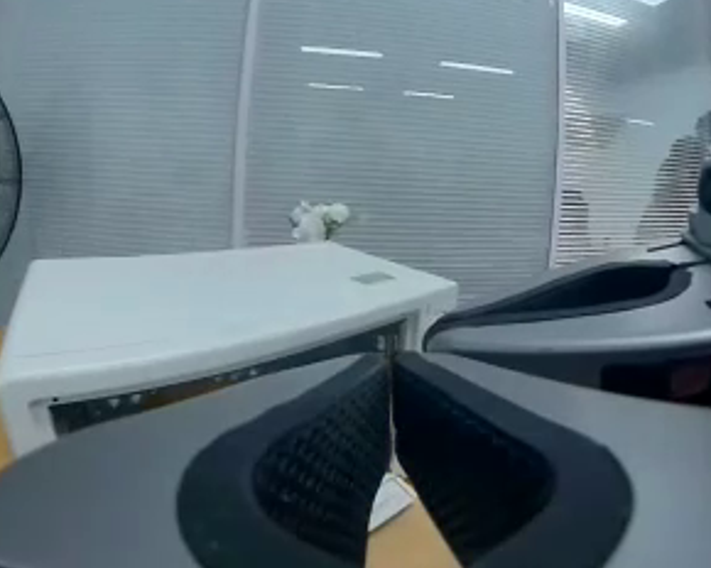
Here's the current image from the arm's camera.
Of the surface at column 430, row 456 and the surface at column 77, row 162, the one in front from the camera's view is the surface at column 430, row 456.
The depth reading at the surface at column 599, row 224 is 48.4 inches.
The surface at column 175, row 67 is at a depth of 37.0 inches.
